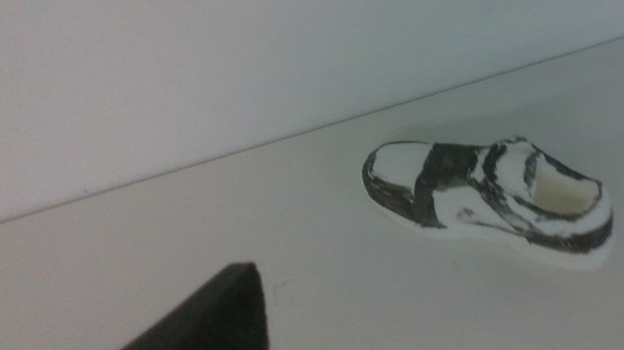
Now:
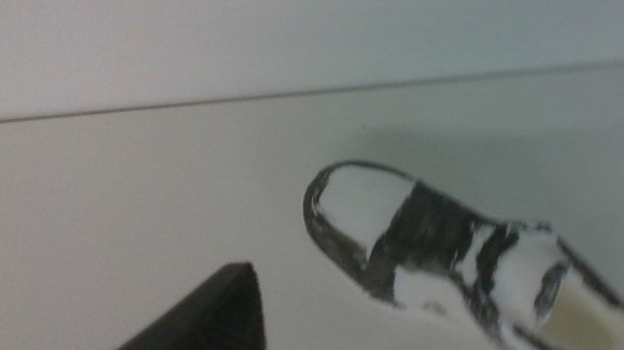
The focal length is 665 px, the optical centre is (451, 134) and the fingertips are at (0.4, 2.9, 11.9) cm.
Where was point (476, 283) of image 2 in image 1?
[485, 179]
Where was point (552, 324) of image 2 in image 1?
[540, 196]
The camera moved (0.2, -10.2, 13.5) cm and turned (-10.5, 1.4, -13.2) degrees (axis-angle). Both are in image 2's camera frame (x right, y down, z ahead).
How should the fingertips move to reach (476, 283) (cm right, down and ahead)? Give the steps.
Match in image 1: (485, 179)
Lens distortion: small
Without the rotation = (485, 179) rotated by (10.5, -1.4, 13.2) degrees = (472, 63)
Parallax in y = 63 − 283 = -220 px
Pixels from centre = 63 − 134 = -71 px
Depth = (focal length × move down − pixels from centre × move ahead) / parallax = (665 × (-10.2) − (-71) × 13.5) / (-220) = (-6783 − (-958.5)) / (-220) = -5824.5 / (-220) = 26.5 cm
Right of the camera = (x − centre x) × depth / focal length = (476 − 451) × 26.5 / 665 = 1.0 cm
Down from the camera = (y − centre y) × depth / focal length = (283 − 134) × 26.5 / 665 = 5.9 cm
From the fingertips = (right, down, depth) − fingertips = (1.0, 5.9, 26.5) − (0.4, 2.9, 11.9) = (0.6, 3.0, 14.6) cm
Between the fingers? no
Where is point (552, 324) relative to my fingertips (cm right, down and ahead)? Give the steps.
Match in image 1: (540, 196)
Lens distortion: small
Without the rotation = (540, 196) rotated by (10.5, -1.4, 13.2) degrees = (521, 92)
Parallax in y = 92 − 324 = -232 px
Pixels from centre = 92 − 134 = -42 px
Depth = (focal length × move down − pixels from centre × move ahead) / parallax = (665 × (-10.2) − (-42) × 13.5) / (-232) = (-6783 − (-567)) / (-232) = -6216 / (-232) = 26.8 cm
Right of the camera = (x − centre x) × depth / focal length = (552 − 451) × 26.8 / 665 = 4.1 cm
Down from the camera = (y − centre y) × depth / focal length = (324 − 134) × 26.8 / 665 = 7.7 cm
From the fingertips = (right, down, depth) − fingertips = (4.1, 7.7, 26.8) − (0.4, 2.9, 11.9) = (3.7, 4.8, 14.9) cm
Between the fingers? no
